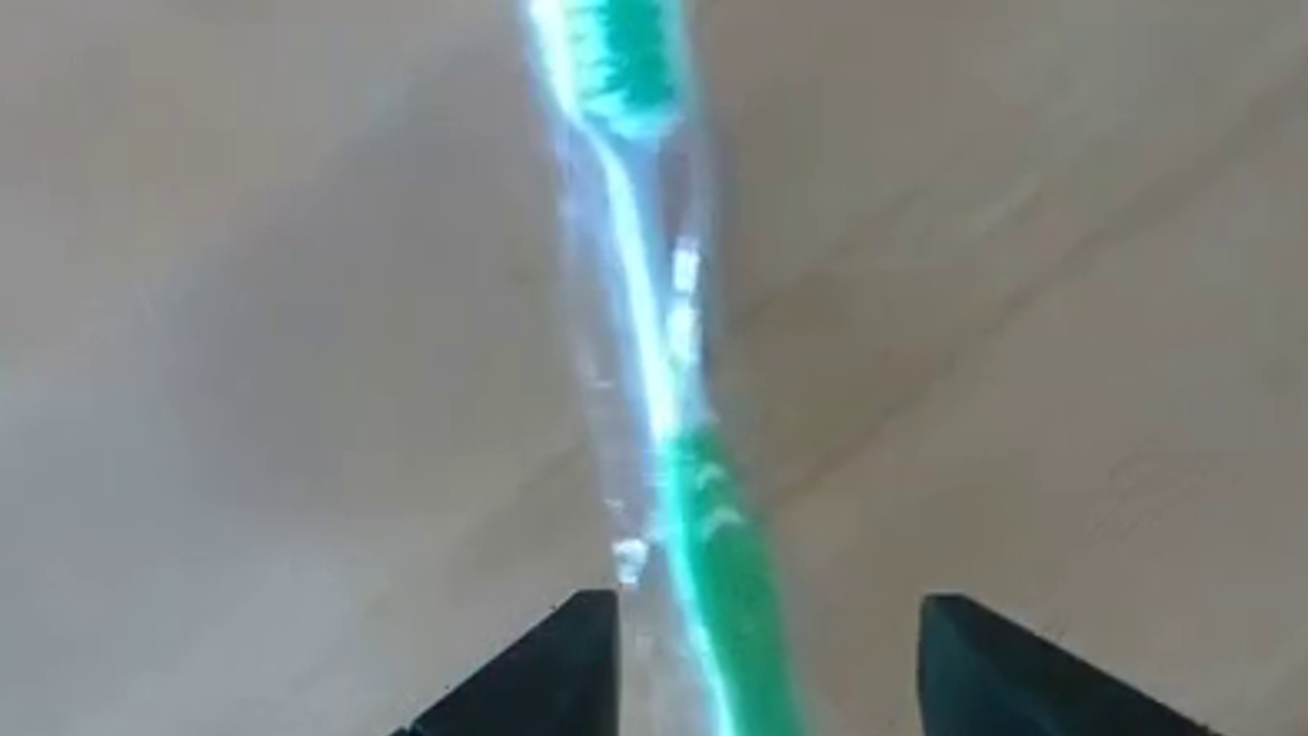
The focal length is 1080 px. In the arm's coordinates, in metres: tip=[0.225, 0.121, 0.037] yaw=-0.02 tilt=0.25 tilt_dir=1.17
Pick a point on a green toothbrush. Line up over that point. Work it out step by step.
Green toothbrush: pixel (697, 531)
Going straight down, the gripper lands at: (727, 594)
Offset right in the image: about -0.004 m
Offset up in the image: about 0.009 m
Image right, in the arm's axes = (cos(yaw), sin(yaw)) = (cos(-0.02), sin(-0.02)) = (1.000, -0.020)
Image up, in the arm's axes = (-sin(yaw), cos(yaw)) = (0.020, 1.000)
Move = offset right * image right + offset up * image up = -0.004 * (1.000, -0.020) + 0.009 * (0.020, 1.000) = (-0.004, 0.009) m
New position = tip + move = (0.225, 0.121) + (-0.004, 0.009) = (0.221, 0.130) m
Distance to move = sqrt((-0.004)^2 + 0.009^2) = 0.010 m
Lined up to begin with (within 0.02 m)? 0.010 < 0.02, so yes
